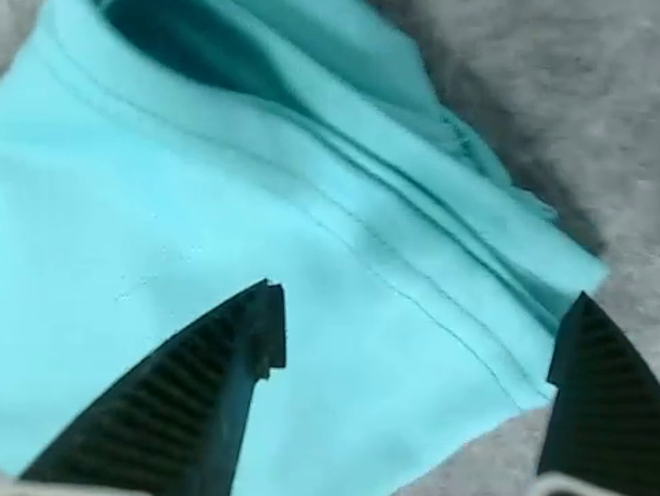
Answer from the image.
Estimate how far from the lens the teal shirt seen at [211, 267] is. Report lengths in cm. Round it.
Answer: 18 cm
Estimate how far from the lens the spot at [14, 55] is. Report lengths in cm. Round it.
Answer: 16 cm
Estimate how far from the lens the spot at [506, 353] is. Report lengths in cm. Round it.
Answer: 17 cm
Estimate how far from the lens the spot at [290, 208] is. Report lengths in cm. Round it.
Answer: 16 cm
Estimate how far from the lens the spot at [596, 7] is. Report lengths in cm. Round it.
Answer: 13 cm
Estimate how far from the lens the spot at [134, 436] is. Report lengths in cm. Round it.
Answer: 9 cm
